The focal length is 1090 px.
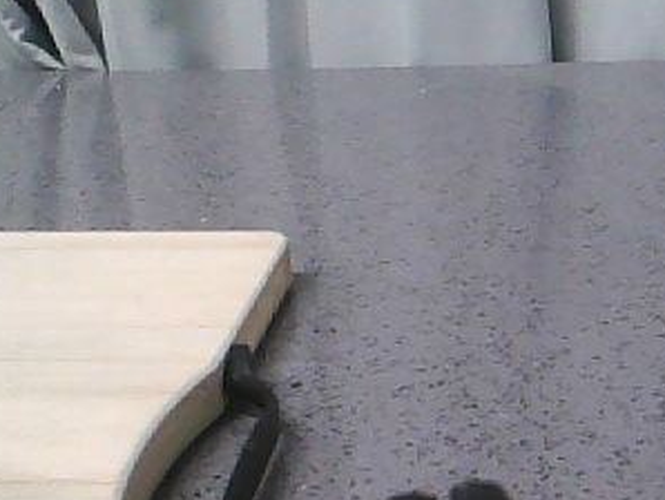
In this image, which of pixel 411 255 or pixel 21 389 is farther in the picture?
pixel 411 255

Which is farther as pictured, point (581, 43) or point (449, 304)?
point (581, 43)

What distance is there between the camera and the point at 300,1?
737mm

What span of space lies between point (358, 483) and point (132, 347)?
0.277 feet

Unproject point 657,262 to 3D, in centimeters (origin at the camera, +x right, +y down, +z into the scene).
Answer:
(12.0, 0.4, 39.5)

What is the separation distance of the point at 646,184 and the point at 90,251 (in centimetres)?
23.6

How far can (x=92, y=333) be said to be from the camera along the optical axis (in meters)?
0.336

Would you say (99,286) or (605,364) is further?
(99,286)

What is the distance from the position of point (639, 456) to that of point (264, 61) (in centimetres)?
51.2

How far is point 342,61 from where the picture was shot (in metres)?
0.737

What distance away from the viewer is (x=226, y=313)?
0.342 metres

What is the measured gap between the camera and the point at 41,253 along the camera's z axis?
0.400 m

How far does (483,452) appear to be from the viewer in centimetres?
28.9

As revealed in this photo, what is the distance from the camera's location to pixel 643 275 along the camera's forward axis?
0.385 m

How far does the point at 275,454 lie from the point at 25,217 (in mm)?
236

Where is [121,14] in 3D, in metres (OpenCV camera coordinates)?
(-0.134, -0.151, 0.727)

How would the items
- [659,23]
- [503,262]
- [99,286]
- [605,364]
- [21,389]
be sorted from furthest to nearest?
[659,23], [503,262], [99,286], [605,364], [21,389]

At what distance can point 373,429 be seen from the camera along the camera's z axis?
30.5cm

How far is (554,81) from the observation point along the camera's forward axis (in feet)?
2.127

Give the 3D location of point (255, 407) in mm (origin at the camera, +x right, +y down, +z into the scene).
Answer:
(-22, 45, 317)

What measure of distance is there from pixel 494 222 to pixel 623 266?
69mm

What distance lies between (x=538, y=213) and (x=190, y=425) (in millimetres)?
203

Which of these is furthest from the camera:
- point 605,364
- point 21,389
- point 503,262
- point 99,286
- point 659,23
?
point 659,23
